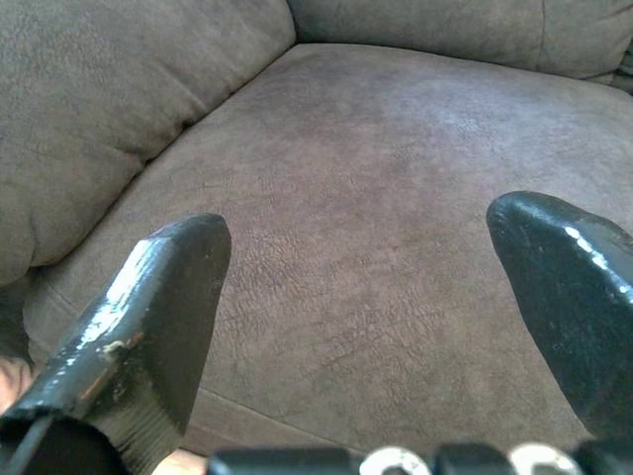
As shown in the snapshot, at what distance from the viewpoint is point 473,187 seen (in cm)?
30.0

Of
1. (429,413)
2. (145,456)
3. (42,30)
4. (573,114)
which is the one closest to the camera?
(145,456)

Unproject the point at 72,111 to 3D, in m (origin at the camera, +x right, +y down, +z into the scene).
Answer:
(-0.169, -0.083, 0.276)

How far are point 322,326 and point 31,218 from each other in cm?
19.6

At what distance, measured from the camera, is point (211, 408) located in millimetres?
260

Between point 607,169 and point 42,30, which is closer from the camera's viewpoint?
point 42,30

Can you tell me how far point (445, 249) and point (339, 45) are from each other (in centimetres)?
38.9

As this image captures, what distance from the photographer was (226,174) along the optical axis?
12.55 inches

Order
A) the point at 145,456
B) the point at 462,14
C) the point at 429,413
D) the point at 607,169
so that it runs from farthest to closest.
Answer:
the point at 462,14
the point at 607,169
the point at 429,413
the point at 145,456

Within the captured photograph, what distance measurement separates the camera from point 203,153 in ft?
1.115

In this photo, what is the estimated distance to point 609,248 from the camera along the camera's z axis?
6.6 centimetres

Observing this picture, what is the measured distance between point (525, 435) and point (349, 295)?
125 millimetres

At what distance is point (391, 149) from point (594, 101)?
0.280 m

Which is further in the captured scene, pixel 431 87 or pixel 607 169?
pixel 431 87

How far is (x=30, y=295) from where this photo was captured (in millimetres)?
278

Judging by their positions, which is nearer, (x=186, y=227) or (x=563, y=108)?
(x=186, y=227)

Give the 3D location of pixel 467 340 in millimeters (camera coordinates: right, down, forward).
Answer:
(91, 66, 234)

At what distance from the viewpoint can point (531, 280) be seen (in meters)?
0.085

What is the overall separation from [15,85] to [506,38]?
0.528m

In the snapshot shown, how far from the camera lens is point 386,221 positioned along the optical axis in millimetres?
280

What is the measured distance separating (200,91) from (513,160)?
29.4cm

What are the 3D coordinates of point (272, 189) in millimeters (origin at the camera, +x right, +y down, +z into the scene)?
(-32, -31, 303)

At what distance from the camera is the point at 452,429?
22.6cm
